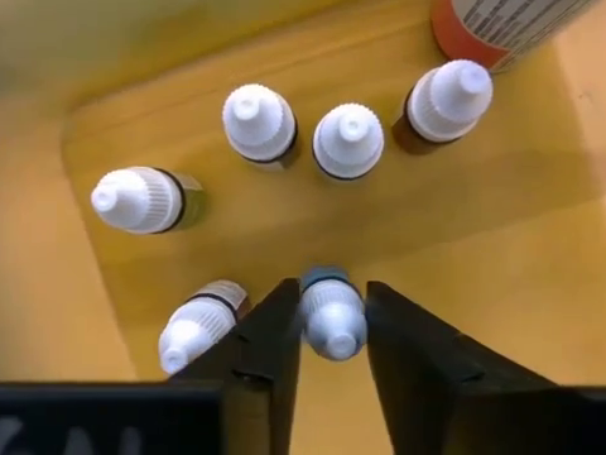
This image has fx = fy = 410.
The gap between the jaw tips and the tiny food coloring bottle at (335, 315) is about 1.6 centimetres.
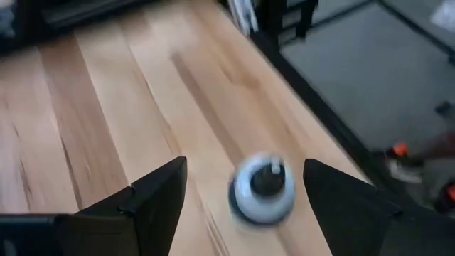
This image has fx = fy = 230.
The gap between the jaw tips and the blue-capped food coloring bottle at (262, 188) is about 1.5 centimetres.
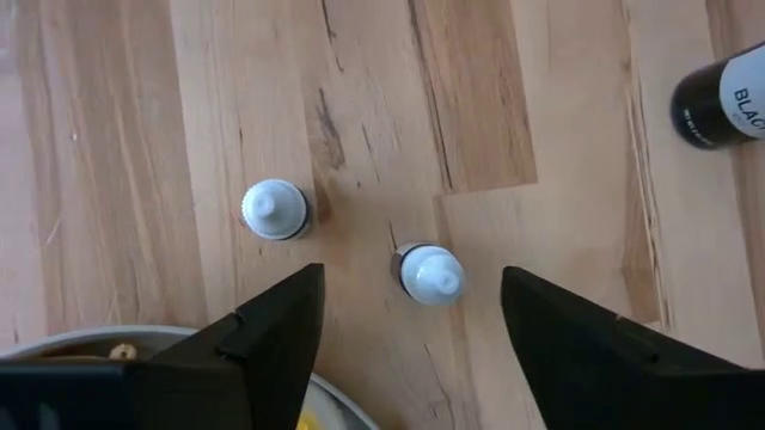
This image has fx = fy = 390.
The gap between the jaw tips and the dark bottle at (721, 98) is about 13.2 centimetres.
